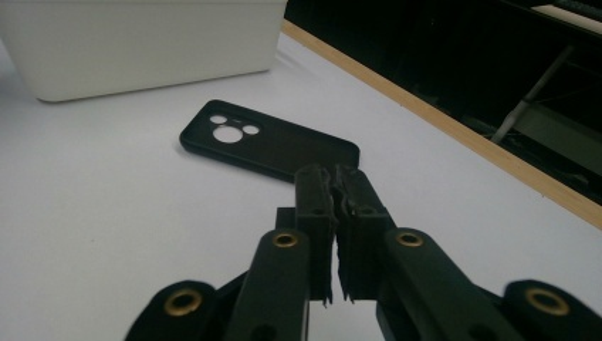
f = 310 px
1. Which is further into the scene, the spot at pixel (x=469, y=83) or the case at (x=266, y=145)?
the spot at pixel (x=469, y=83)
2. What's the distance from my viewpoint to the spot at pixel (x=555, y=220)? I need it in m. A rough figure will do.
0.32 metres
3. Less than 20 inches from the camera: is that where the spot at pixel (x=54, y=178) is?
yep
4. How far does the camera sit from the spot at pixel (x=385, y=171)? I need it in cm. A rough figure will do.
32 centimetres
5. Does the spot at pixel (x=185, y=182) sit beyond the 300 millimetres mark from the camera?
nope
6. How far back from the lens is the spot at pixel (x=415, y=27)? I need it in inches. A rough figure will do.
54 inches
